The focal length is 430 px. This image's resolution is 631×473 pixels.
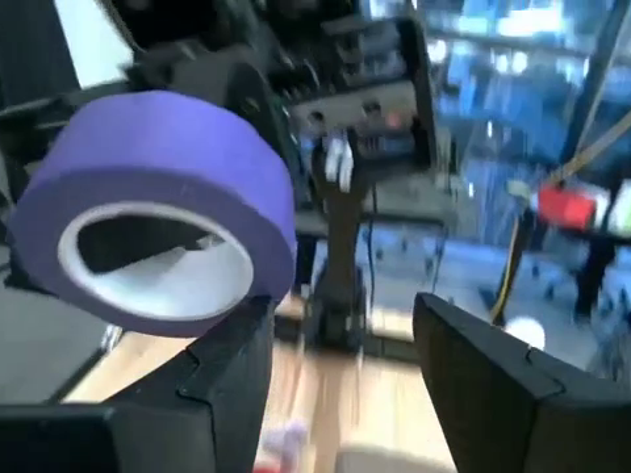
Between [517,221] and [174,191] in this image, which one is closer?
[174,191]

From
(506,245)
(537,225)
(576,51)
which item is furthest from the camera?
(506,245)

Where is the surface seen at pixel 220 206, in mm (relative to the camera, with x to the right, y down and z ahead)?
(-21, -7, 95)

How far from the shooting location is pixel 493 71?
3.426 m

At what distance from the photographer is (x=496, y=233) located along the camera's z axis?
3795 millimetres

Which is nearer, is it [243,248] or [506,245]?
[243,248]

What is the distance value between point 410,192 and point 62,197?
136.3cm

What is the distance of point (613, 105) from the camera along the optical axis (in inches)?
132.74

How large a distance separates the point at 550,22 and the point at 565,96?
1.902 ft

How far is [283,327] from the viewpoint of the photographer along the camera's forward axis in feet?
2.638

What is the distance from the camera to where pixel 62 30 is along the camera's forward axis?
2774 millimetres

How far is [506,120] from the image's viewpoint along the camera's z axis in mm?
3530

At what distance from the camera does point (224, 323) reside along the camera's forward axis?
0.085 m

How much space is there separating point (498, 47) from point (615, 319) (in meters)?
2.200

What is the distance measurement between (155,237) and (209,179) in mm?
31

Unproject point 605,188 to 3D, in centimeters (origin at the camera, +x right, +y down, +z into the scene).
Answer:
(155.4, -25.8, 228.0)

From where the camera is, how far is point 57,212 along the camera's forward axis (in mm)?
94

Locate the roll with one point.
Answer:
[157,210]
